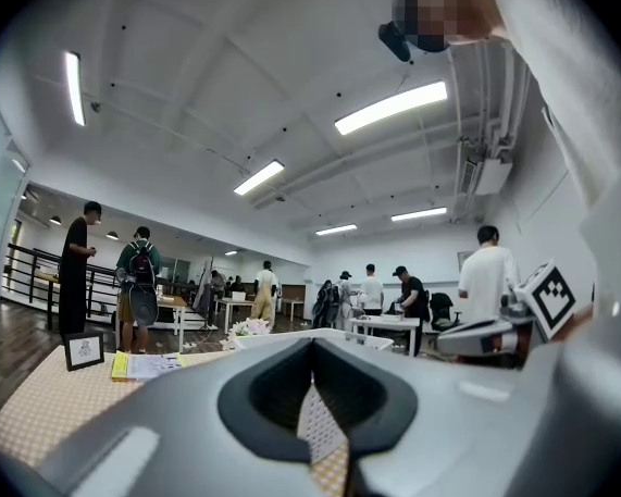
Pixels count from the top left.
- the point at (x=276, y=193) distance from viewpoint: 3.74 m
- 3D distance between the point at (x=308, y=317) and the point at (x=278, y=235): 2.98 m
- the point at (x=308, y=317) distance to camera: 5.44 m
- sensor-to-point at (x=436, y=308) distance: 3.04 m
